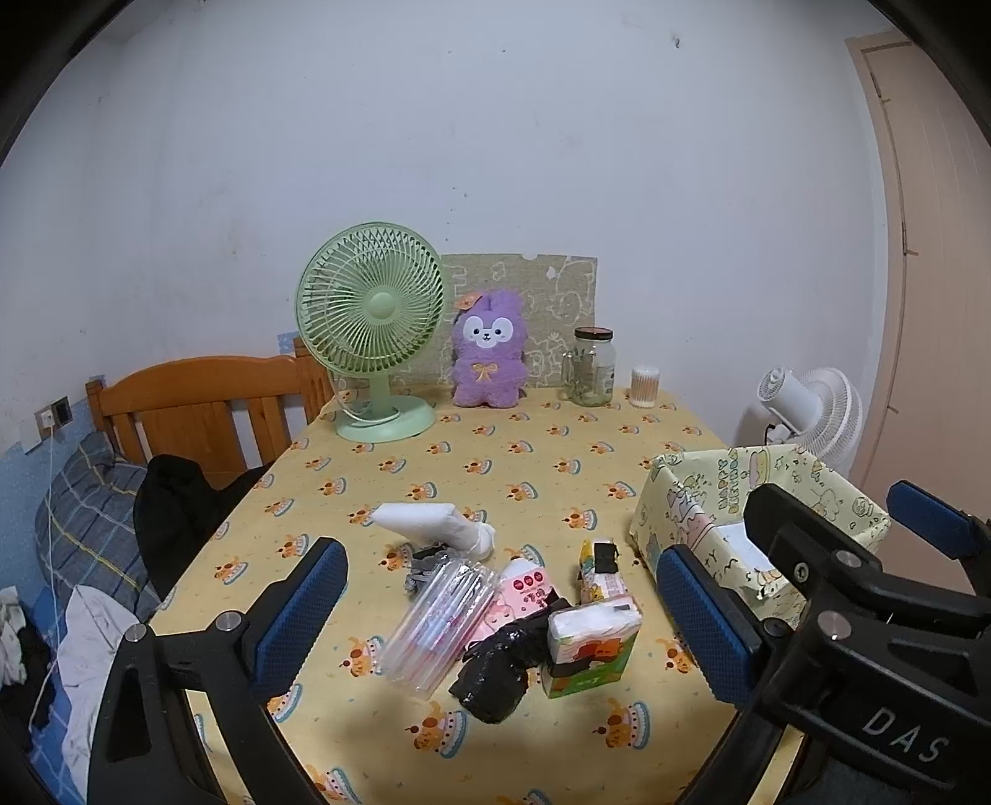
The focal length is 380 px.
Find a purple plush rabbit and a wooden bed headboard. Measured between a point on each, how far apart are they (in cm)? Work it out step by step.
Purple plush rabbit: pixel (490, 350), depth ≈ 67.6 cm
Wooden bed headboard: pixel (205, 403), depth ≈ 74.6 cm
Gap across the image ≈ 72.5 cm
Depth gap = 74.6 − 67.6 = 7.0 cm
Straight-line distance = √(gap across the image² + depth gap²) = √(72.5² + 7.0²) = 72.8 cm
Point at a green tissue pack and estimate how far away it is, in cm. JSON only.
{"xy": [592, 644], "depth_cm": 18.8}
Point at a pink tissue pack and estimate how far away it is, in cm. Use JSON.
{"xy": [527, 586], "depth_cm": 28.5}
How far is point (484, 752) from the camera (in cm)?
17.3
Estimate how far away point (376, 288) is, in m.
0.450
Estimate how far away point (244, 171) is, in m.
0.558
